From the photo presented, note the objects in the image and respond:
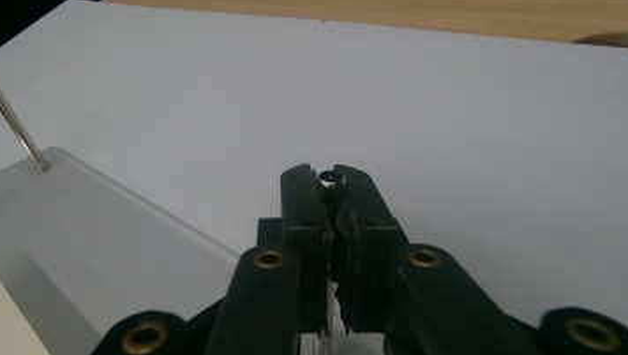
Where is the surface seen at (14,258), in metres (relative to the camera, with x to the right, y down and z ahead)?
(-0.158, 0.043, 0.192)

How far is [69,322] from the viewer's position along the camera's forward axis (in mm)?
159

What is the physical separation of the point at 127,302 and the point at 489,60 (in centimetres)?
20.0

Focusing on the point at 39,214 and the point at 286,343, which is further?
the point at 39,214

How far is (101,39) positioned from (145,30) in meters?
0.052

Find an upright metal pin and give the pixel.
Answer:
(330,177)

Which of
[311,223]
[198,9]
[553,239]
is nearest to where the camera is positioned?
[311,223]

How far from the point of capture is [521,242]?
133 mm

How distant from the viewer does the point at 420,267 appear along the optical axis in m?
0.069

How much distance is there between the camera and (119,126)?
0.245m

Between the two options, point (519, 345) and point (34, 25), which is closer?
point (519, 345)

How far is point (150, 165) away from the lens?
210 mm

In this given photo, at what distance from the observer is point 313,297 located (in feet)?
0.252

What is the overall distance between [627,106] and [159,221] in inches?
8.01

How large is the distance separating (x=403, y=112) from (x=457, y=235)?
6.9cm

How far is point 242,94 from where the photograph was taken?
0.750ft

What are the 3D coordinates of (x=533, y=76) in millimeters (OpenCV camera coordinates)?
(98, -45, 178)

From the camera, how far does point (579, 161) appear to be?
14.6cm
